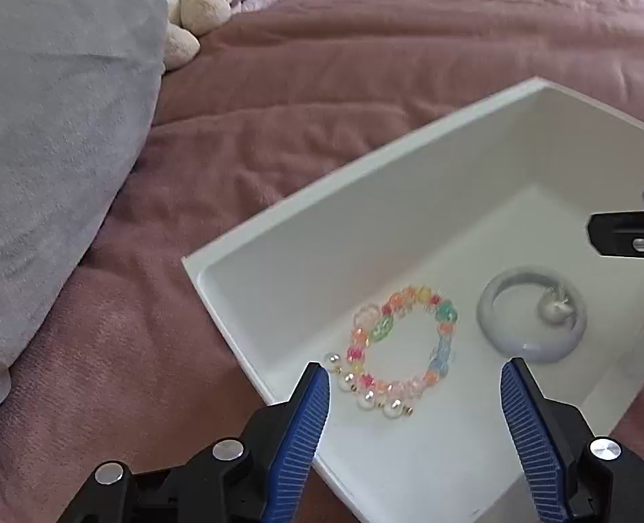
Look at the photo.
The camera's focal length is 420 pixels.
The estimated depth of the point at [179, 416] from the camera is 243 millimetres.
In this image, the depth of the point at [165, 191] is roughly 413 millimetres.
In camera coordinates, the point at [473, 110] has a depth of 251 millimetres.
